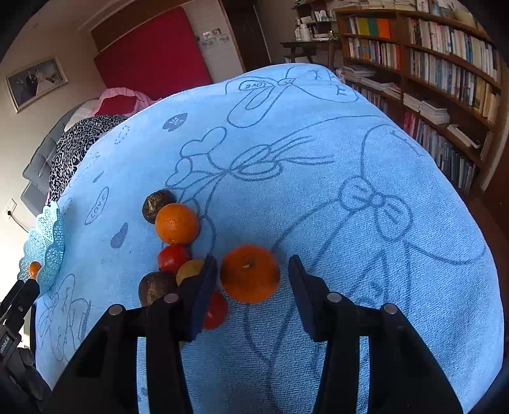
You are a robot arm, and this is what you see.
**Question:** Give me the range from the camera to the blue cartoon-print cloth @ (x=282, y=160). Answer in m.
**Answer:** Estimated at 0.206 m.

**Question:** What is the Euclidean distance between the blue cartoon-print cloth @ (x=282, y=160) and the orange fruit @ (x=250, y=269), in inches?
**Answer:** The distance is about 5.3 in.

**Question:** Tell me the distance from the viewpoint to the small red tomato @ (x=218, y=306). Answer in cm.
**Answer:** 11.2 cm from the camera.

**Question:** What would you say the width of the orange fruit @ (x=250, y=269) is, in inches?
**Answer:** Best guess: 1.5 in.

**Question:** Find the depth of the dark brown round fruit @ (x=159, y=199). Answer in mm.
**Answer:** Estimated at 190 mm.

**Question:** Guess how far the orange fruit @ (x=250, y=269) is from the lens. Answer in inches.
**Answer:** The orange fruit @ (x=250, y=269) sits about 4.4 in away.

